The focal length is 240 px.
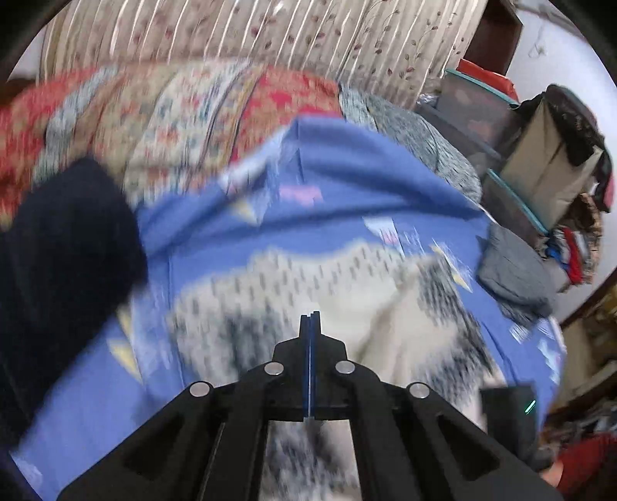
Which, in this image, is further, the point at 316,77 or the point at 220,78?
the point at 316,77

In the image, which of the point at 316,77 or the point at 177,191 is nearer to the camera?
the point at 177,191

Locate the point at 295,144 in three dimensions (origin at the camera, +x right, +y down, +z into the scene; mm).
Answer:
(-25, -210, 394)

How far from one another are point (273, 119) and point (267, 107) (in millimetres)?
36

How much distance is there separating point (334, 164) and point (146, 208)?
1.080ft

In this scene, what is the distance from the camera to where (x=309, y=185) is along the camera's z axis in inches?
15.93

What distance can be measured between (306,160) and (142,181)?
29.0 centimetres

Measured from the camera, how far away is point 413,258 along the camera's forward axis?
0.401m

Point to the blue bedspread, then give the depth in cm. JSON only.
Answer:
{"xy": [347, 185], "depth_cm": 43.7}

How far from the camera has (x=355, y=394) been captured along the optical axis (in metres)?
0.066

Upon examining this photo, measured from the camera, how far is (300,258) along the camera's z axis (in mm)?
342

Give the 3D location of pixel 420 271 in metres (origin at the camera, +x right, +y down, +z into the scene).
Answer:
(0.179, 0.017, 0.352)

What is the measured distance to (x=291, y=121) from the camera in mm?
389

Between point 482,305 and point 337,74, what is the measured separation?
111.4cm

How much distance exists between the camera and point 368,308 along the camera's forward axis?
11.95 inches

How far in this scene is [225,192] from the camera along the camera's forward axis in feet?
1.005

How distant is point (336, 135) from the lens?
40.0cm

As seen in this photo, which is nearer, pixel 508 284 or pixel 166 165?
pixel 166 165
